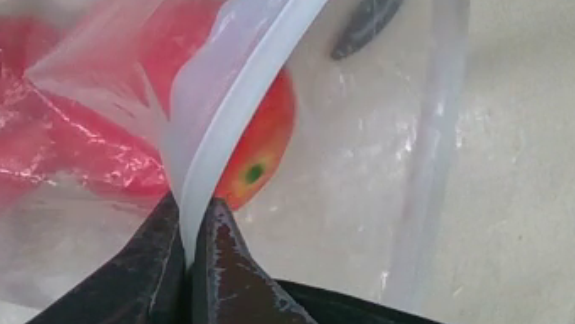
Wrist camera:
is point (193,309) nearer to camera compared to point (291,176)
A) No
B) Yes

B) Yes

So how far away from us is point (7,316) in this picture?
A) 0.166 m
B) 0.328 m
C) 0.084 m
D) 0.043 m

B) 0.328 m

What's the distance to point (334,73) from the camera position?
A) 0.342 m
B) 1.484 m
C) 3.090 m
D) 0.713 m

A) 0.342 m

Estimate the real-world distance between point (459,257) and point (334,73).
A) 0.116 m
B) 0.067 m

A) 0.116 m

